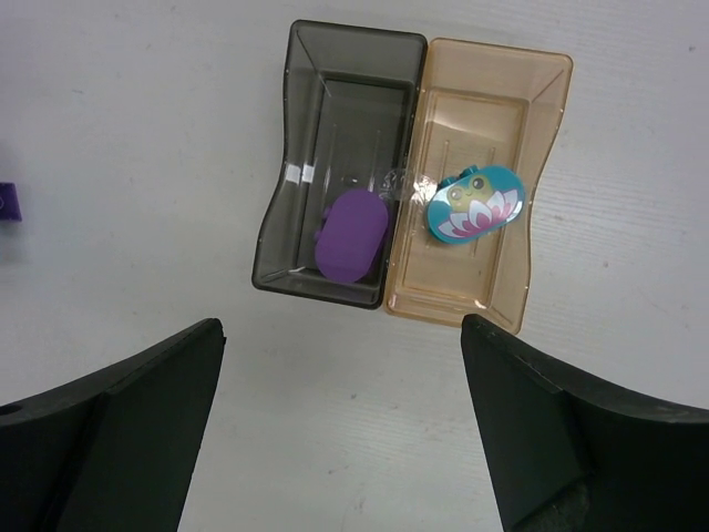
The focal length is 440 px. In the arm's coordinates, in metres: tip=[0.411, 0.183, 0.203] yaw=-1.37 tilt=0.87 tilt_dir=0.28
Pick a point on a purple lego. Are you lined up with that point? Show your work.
Purple lego: at (356, 226)
Spot straight below the gripper: (366, 301)
Error right in the picture ~ -0.009 m
Error up in the picture ~ 0.046 m
Picture right, in the arm's axes = (cos(yaw), sin(yaw)) = (cos(-1.37), sin(-1.37)) = (0.199, -0.980)
Picture up, in the arm's axes = (-sin(yaw), cos(yaw)) = (0.980, 0.199)
Move = error right * picture right + error up * picture up = -0.009 * (0.199, -0.980) + 0.046 * (0.980, 0.199) = (0.043, 0.018) m
Target = tip + move = (0.411, 0.183) + (0.043, 0.018) = (0.454, 0.201) m
Length of the move = sqrt(0.043**2 + 0.018**2) = 0.047 m
Lined up (within 0.02 m)? 0.047 >= 0.02, so no
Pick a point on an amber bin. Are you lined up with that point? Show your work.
Amber bin: at (491, 100)
Spot straight below the gripper: (366, 301)
Error right in the picture ~ 0.083 m
Error up in the picture ~ 0.134 m
Picture right, in the arm's axes = (cos(yaw), sin(yaw)) = (cos(-1.37), sin(-1.37)) = (0.199, -0.980)
Picture up, in the arm's axes = (-sin(yaw), cos(yaw)) = (0.980, 0.199)
Move = error right * picture right + error up * picture up = 0.083 * (0.199, -0.980) + 0.134 * (0.980, 0.199) = (0.148, -0.055) m
Target = tip + move = (0.411, 0.183) + (0.148, -0.055) = (0.559, 0.128) m
Length of the move = sqrt(0.148**2 + (-0.055)**2) = 0.158 m
Lined up (within 0.02 m)? 0.158 >= 0.02, so no
